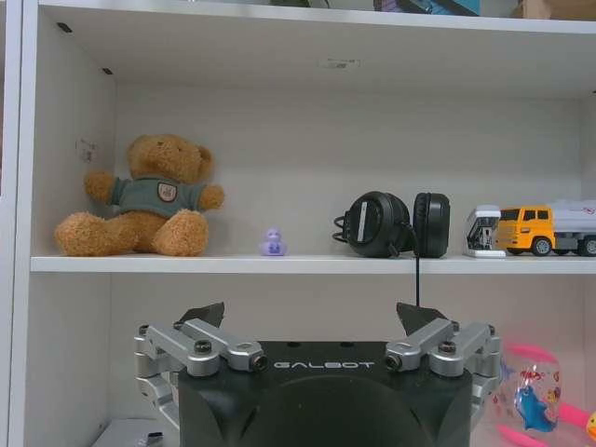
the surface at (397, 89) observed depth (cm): 72.2
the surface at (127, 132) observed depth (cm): 70.6
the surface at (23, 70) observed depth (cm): 46.8
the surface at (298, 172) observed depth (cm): 72.7
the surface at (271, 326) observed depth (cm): 71.6
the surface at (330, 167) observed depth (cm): 73.1
